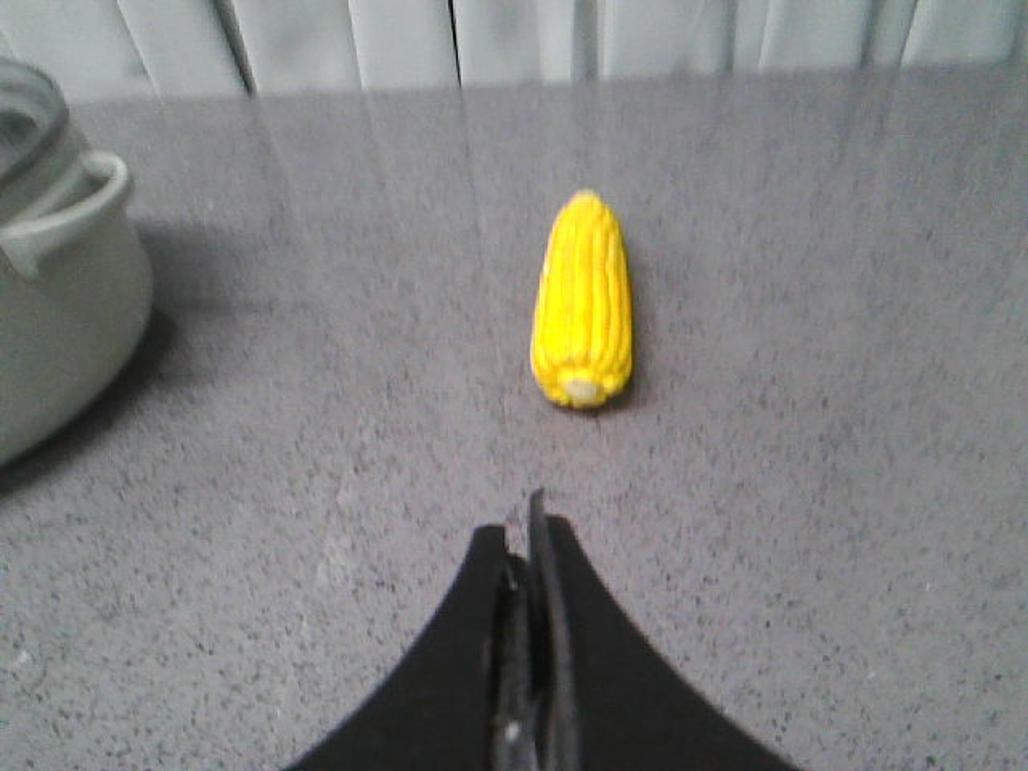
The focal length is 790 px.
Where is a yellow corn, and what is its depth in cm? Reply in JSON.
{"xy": [583, 304], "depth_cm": 40.0}
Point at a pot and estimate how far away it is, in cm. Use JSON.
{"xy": [76, 280], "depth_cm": 37.9}
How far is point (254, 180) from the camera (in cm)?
61.1
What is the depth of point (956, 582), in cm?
32.1
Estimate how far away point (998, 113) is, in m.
0.607
